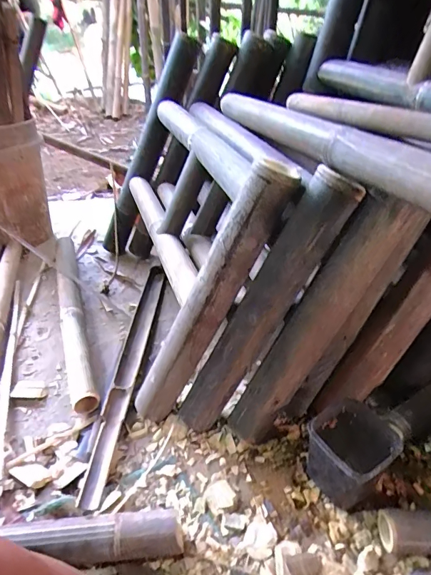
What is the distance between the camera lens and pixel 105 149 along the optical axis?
2.46 meters

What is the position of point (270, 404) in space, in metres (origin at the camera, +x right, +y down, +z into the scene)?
(0.093, 0.197, 0.675)

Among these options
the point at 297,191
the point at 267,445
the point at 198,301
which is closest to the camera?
the point at 297,191

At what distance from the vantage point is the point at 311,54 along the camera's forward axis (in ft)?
3.08

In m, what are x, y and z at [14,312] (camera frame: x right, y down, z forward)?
(-0.478, 0.060, 0.955)

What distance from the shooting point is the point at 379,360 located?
675mm

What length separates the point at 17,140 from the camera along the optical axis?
3.498 ft

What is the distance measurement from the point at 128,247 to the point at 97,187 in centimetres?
98.6

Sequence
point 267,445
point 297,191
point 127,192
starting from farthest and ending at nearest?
point 127,192, point 267,445, point 297,191

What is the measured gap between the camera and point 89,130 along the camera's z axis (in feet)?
8.39

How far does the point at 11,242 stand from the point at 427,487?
1111mm

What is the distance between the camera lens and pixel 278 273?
1.938 feet

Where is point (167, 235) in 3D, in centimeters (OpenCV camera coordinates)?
(-10.2, -11.1, 84.9)

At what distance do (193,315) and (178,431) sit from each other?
0.24 m

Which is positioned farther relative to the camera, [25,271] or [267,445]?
[25,271]

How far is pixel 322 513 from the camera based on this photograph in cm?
62.9

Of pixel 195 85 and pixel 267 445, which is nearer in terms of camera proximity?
pixel 267 445

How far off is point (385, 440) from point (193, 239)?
50.9 centimetres

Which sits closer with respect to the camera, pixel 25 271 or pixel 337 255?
pixel 337 255

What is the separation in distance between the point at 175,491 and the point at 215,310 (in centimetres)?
30.0

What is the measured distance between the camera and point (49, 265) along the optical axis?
109.2 cm

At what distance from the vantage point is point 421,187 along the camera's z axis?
416mm

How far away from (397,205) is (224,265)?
0.25 metres
